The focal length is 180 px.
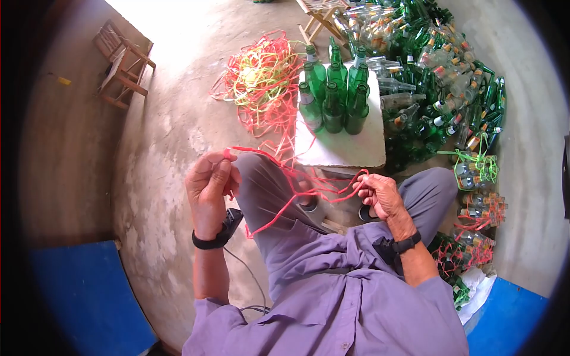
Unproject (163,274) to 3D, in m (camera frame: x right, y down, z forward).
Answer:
(-0.959, 0.691, 0.905)

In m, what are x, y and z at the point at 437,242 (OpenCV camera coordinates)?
(0.621, 0.285, 0.595)

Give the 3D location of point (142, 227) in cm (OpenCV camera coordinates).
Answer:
(-115.3, 36.9, 95.5)

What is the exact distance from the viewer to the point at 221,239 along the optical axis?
0.29 metres

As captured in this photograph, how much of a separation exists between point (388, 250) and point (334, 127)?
42.2 centimetres

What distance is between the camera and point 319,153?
63.5 centimetres

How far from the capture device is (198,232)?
0.26m

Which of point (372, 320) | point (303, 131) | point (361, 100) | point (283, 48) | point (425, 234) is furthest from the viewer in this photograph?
point (283, 48)

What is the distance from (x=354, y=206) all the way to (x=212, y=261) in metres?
0.68

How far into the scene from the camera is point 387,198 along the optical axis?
0.35 m

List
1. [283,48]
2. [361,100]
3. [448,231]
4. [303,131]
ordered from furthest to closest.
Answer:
[283,48]
[448,231]
[303,131]
[361,100]

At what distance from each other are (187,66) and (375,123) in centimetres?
142.8

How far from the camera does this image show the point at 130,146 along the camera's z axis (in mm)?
1102

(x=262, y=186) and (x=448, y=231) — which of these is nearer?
(x=262, y=186)

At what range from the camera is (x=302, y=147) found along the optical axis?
64.1 cm

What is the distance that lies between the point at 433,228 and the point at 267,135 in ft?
2.68

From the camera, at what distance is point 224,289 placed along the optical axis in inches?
13.07

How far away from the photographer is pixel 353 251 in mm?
377

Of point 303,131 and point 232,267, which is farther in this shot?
point 232,267

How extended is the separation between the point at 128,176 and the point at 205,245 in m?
1.49

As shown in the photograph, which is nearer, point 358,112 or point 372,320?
point 372,320

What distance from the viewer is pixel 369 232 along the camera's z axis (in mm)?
460

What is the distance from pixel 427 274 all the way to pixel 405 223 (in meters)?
0.14
